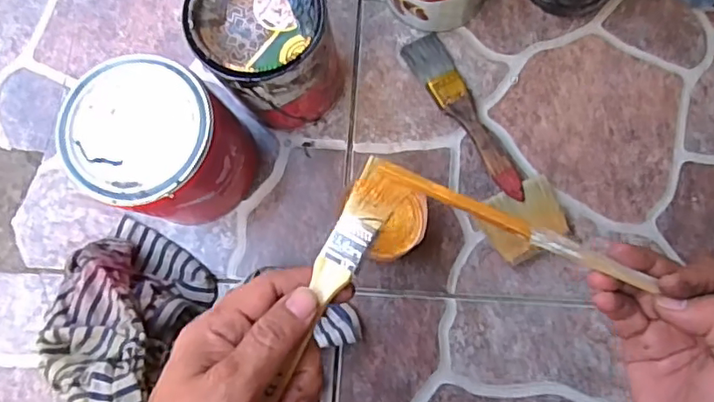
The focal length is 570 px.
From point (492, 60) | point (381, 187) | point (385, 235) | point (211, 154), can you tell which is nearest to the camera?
point (381, 187)

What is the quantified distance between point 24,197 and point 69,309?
14.3 cm

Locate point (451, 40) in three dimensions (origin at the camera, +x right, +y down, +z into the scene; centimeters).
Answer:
(9.0, -15.4, 52.1)

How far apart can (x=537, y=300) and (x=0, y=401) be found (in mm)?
454

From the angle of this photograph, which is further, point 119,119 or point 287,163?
point 287,163

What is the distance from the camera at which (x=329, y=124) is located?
51.3 cm

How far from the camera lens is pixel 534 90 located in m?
0.511

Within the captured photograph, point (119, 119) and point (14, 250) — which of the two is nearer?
point (119, 119)

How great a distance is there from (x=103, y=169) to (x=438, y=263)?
0.892 ft

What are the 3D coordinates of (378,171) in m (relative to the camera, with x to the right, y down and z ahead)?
(0.012, -0.017, 0.307)

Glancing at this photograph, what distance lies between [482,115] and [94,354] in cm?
36.3

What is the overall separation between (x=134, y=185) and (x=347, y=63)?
22.5 centimetres

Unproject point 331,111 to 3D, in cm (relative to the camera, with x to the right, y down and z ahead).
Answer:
(-2.3, -8.4, 51.4)

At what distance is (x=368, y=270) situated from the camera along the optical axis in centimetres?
48.4

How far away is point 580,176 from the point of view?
498 mm

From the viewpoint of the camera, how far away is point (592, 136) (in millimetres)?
503

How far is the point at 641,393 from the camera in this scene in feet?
1.069

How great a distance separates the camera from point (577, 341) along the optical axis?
18.98 inches

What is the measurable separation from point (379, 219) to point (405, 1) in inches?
10.61

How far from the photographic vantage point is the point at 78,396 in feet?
1.296

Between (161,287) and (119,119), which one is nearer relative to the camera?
(119,119)

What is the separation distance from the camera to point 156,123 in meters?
0.395

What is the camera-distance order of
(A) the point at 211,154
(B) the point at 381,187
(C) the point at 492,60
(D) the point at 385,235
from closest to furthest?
(B) the point at 381,187
(A) the point at 211,154
(D) the point at 385,235
(C) the point at 492,60
